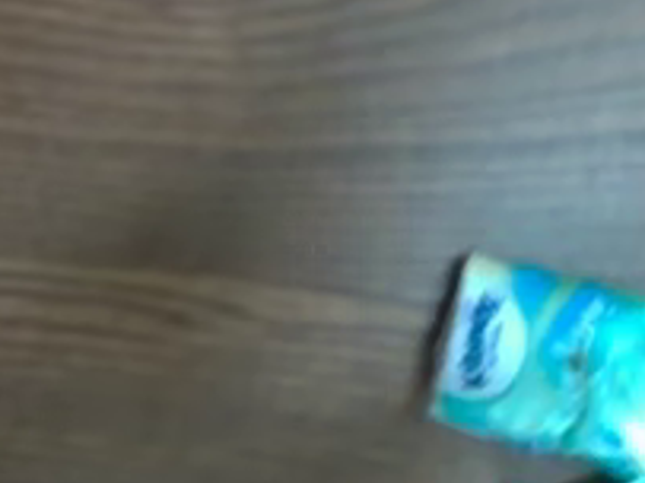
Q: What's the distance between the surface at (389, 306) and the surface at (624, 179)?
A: I'd say 89 mm.
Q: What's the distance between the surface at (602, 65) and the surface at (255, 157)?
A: I'd say 117 mm.
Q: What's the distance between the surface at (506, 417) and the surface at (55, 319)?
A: I'd say 148 mm.
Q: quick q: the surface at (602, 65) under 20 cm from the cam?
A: No
